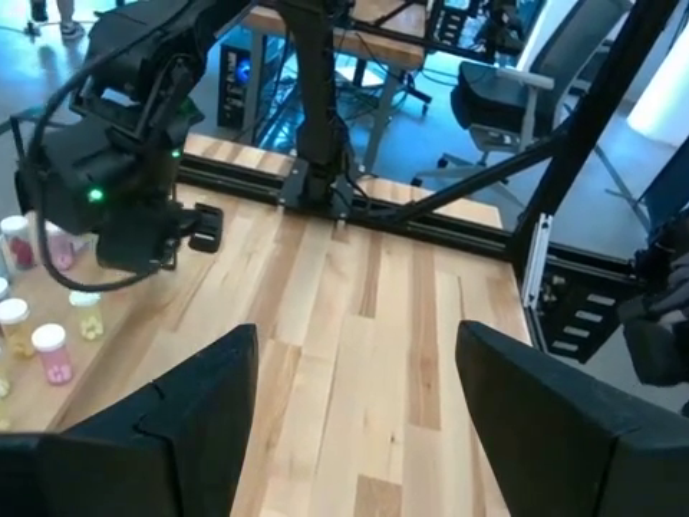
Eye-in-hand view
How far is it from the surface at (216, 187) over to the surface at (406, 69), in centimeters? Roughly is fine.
Roughly 130 cm.
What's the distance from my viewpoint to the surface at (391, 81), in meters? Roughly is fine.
Roughly 1.94 m.
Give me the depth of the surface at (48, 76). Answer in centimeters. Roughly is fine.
Roughly 280 cm.
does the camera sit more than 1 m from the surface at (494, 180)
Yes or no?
No.
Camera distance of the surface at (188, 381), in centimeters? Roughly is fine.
Roughly 7 cm.
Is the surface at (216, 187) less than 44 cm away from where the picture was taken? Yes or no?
No.
